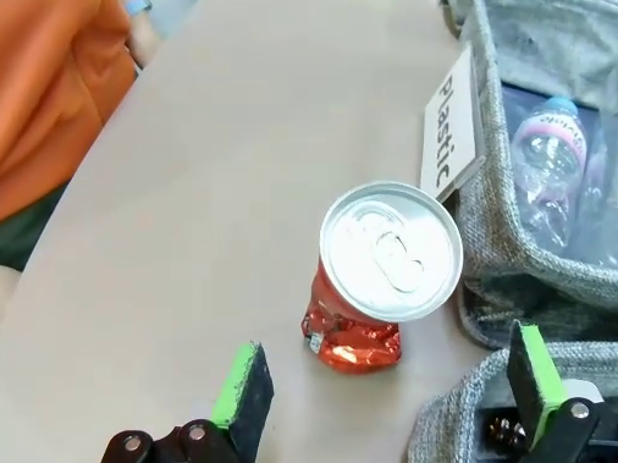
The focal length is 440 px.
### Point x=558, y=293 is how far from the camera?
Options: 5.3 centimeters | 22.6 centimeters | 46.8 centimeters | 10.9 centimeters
22.6 centimeters

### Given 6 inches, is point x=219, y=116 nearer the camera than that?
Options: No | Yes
No

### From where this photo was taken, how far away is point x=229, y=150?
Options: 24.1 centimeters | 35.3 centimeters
35.3 centimeters

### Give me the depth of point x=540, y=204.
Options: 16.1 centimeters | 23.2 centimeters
23.2 centimeters

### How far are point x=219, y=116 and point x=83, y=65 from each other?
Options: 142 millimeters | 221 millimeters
142 millimeters

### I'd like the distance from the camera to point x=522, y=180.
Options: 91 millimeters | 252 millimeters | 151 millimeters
252 millimeters

